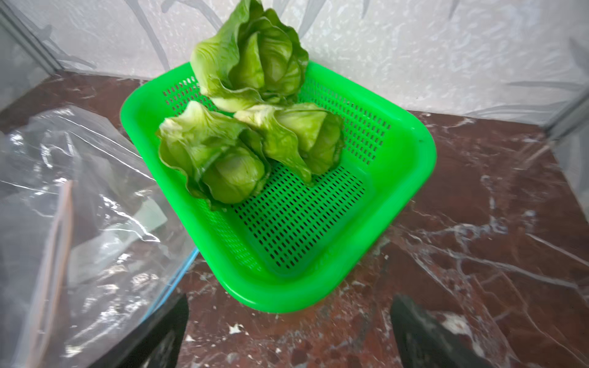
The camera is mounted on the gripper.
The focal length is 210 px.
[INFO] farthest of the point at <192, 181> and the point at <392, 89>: The point at <392, 89>.
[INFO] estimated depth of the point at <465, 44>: 32.9 cm.
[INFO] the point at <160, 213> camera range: 31.2 cm.
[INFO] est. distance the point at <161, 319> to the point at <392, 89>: 47.5 cm.
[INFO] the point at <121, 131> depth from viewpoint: 41.8 cm.
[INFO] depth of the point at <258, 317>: 23.3 cm.
